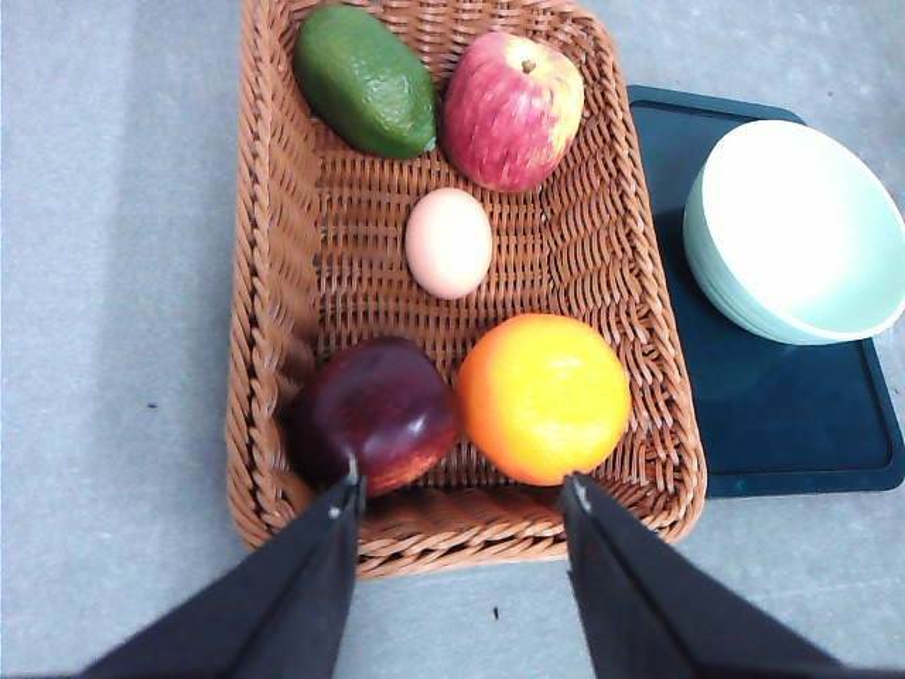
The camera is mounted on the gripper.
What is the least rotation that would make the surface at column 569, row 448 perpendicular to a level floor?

53°

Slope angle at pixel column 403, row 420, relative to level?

13°

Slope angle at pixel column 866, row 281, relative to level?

63°

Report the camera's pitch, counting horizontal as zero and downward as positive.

65°

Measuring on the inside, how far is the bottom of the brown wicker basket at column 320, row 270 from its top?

5.5 cm

